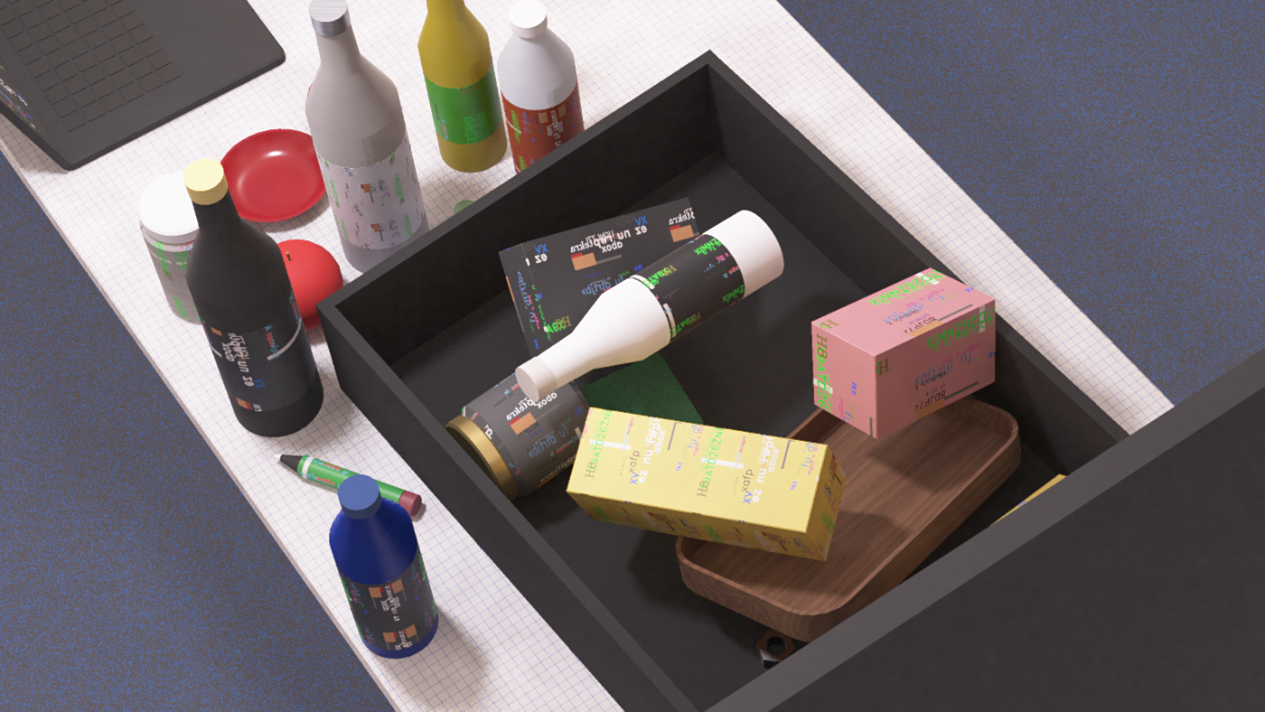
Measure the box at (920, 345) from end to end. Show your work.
Real span ≈ 15.0 cm
Endpoints: (814, 394), (994, 312)
Span in the image = √((994 − 814)² + (394 − 312)²) = 198 px
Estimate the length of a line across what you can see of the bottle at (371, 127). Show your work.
Real span ≈ 7.4 cm
Endpoints: (313, 143), (403, 119)
Span in the image = √((403 − 313)² + (143 − 119)²) = 93 px
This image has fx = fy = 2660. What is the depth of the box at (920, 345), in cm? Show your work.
Distance from the camera = focal length × real span ÷ span in the image = 2660 × 15.0 ÷ 198 = 201.5 cm
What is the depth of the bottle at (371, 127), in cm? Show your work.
Distance from the camera = focal length × real span ÷ span in the image = 2660 × 7.4 ÷ 93 = 211.7 cm
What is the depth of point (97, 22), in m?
2.43
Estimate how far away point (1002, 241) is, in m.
2.23
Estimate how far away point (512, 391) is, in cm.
208.1
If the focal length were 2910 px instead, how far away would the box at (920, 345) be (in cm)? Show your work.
Distance from the camera = focal length × real span ÷ span in the image = 2910 × 15.0 ÷ 198 = 220.5 cm
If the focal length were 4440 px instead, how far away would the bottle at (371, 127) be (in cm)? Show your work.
Distance from the camera = focal length × real span ÷ span in the image = 4440 × 7.4 ÷ 93 = 353.3 cm
